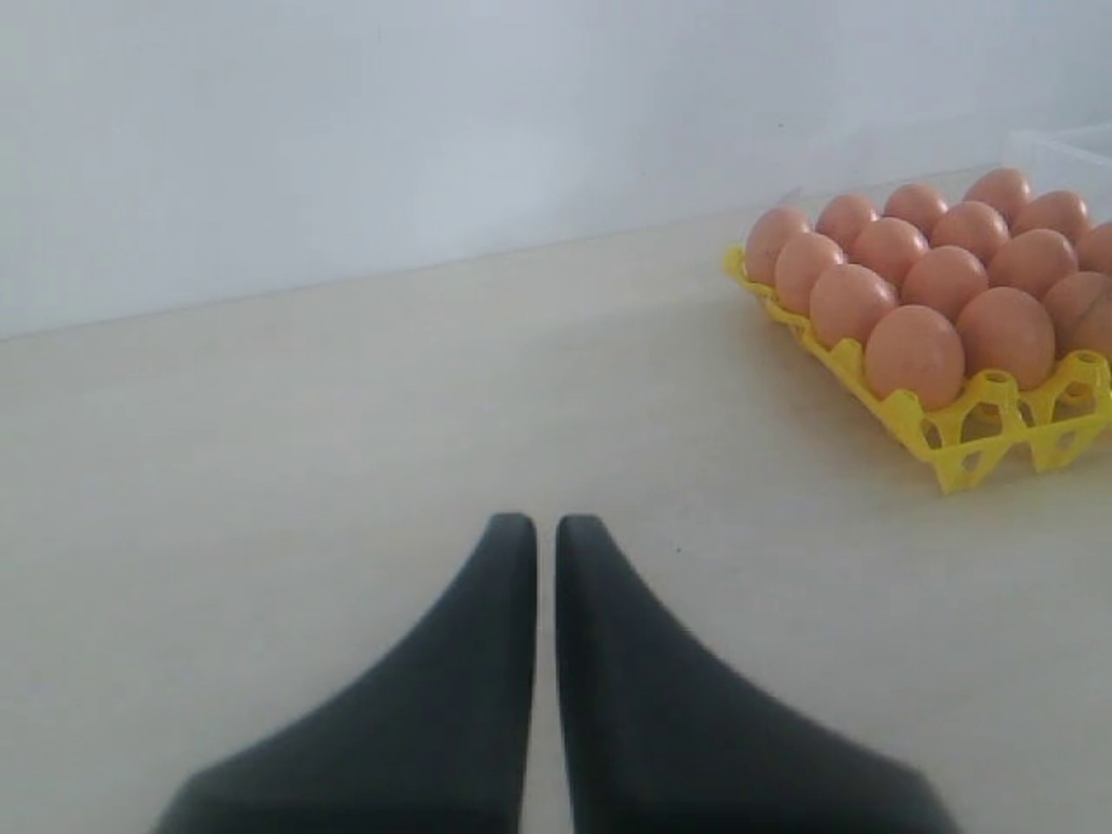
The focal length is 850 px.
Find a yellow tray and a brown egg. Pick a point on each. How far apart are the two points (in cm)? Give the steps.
Yellow tray: pixel (963, 438), depth ≈ 38.7 cm
Brown egg: pixel (1005, 329), depth ≈ 38.0 cm
Offset across the image ≈ 5.1 cm
Depth offset = 38.7 - 38.0 = 0.7 cm
Distance = √(offset across the image² + depth offset²) = √(5.1² + 0.7²) = 5.1 cm
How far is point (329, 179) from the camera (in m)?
0.645
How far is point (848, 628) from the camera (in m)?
0.333
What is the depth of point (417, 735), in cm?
6.3
